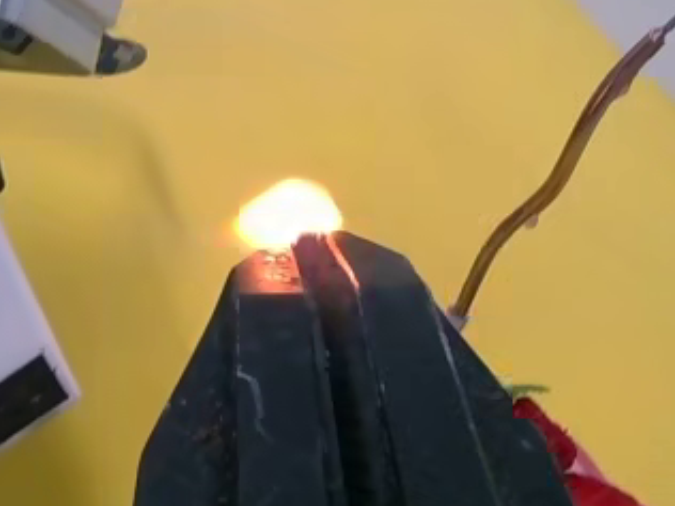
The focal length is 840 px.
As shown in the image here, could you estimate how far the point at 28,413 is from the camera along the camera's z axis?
0.156 meters

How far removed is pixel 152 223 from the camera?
0.301m

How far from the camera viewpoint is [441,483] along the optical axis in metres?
0.063

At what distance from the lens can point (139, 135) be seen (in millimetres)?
326

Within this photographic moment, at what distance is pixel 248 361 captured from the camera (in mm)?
70

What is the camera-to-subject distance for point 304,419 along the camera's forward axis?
6.6cm

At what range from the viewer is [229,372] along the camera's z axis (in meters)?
0.071

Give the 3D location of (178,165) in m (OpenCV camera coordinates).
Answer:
(-0.062, -0.034, 0.322)

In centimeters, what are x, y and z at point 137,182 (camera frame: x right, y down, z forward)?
(-7.6, -2.7, 31.1)

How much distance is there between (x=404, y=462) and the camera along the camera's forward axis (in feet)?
0.209

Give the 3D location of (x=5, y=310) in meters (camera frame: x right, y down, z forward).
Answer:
(-0.066, 0.012, 0.162)

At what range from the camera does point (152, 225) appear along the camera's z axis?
0.987ft
